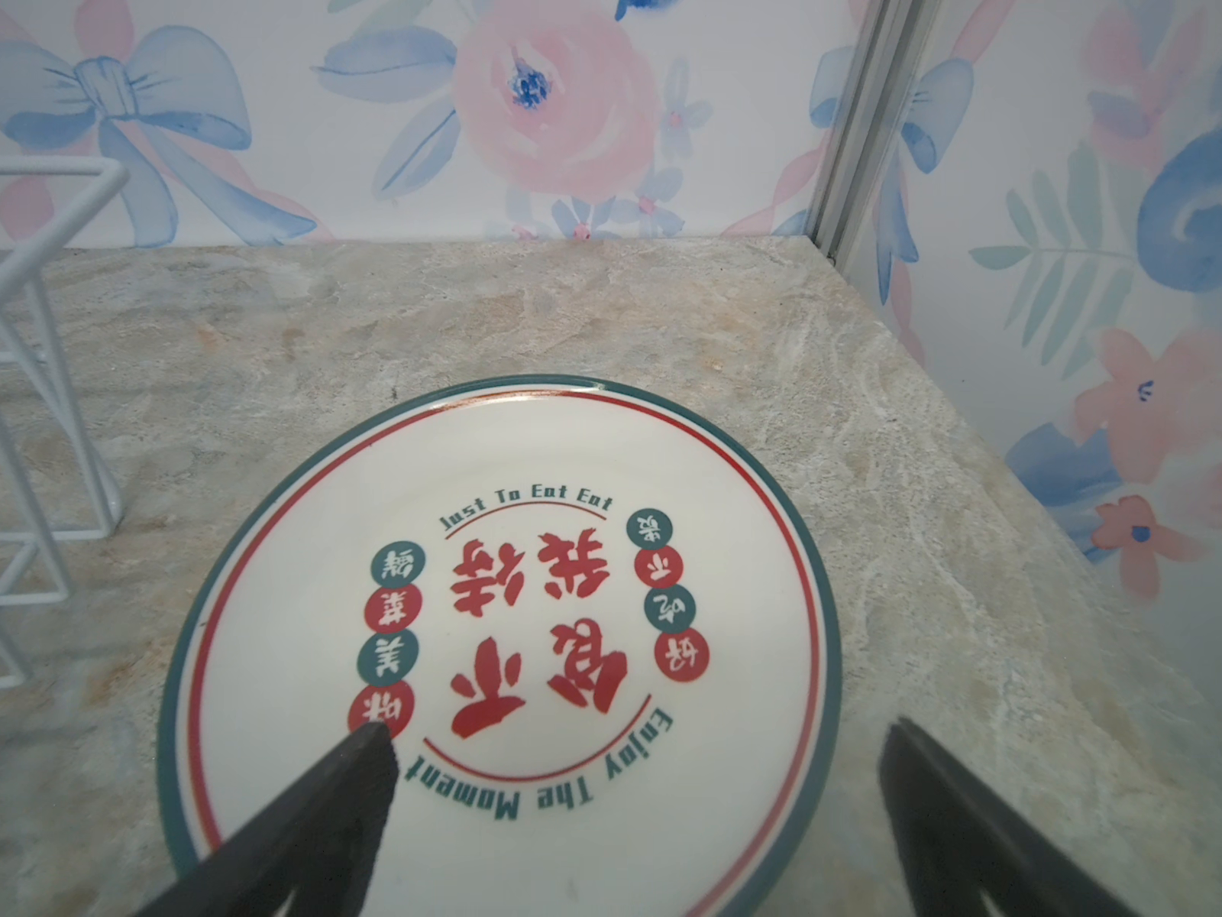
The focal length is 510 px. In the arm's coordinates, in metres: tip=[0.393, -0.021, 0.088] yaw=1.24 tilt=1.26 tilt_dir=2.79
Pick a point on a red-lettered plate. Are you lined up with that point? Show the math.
Red-lettered plate: at (500, 627)
Where the gripper would land if lowered vertically: (616, 837)
Offset right in the picture ≈ -0.041 m
Offset up in the picture ≈ 0.057 m
Picture right, in the arm's axes = (cos(yaw), sin(yaw)) = (cos(1.24), sin(1.24)) = (0.325, 0.946)
Picture up, in the arm's axes = (-sin(yaw), cos(yaw)) = (-0.946, 0.325)
Move = offset right · picture right + offset up · picture up = -0.041 · (0.325, 0.946) + 0.057 · (-0.946, 0.325) = (-0.067, -0.020) m
New position = tip + move = (0.393, -0.021) + (-0.067, -0.020) = (0.326, -0.041) m
Distance to move = √((-0.067)² + (-0.020)²) = 0.070 m
Lined up (within 0.02 m)? 0.070 ≥ 0.02, so no
